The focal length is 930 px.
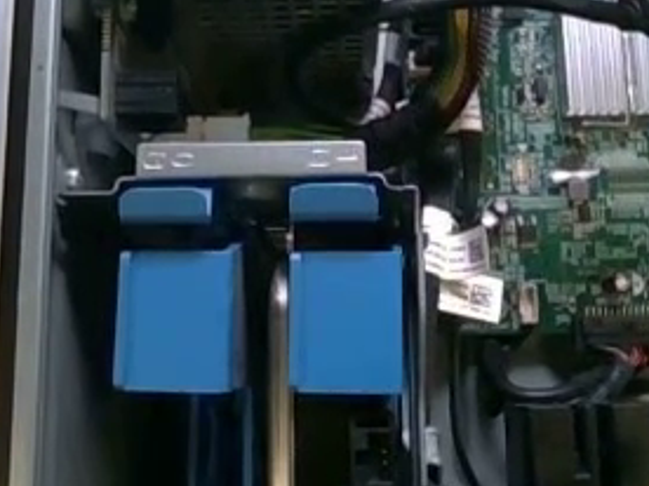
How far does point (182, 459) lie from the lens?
20.7 cm

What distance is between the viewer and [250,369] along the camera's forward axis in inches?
7.33

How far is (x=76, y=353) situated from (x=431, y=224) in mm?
112

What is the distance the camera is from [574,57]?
1.027 feet

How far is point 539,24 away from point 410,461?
0.20 meters

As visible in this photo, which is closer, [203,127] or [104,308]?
[104,308]

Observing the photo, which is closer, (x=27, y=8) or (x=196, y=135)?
(x=27, y=8)

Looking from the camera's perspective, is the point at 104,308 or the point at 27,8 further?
the point at 104,308

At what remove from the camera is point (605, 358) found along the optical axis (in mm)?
304

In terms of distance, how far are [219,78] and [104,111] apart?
96mm

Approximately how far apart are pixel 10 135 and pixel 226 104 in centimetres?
14.2

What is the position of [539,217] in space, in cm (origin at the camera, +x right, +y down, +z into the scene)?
(7.3, -0.9, 31.5)

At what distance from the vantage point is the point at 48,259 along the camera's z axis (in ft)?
0.55

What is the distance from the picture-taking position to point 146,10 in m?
0.21

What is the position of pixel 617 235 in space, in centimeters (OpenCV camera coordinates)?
(9.9, -0.3, 31.3)

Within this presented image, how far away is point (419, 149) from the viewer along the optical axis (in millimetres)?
254

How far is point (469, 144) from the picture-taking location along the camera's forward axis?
268 mm

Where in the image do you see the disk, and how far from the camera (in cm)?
(349, 304), 17.5 cm
